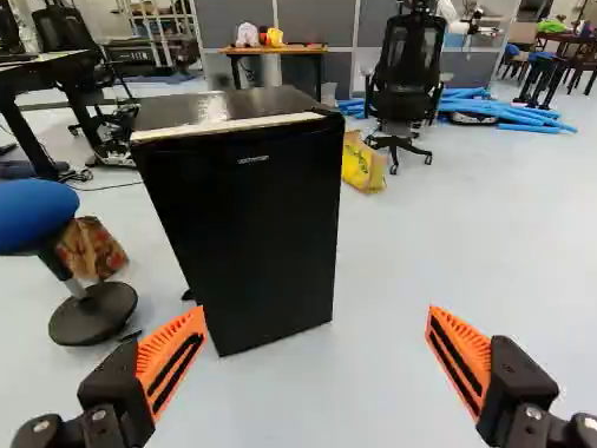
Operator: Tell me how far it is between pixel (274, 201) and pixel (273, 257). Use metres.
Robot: 0.18
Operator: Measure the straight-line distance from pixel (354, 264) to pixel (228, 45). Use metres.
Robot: 2.86
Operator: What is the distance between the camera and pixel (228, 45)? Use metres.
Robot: 3.11
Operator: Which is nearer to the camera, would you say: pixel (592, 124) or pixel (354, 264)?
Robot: pixel (354, 264)
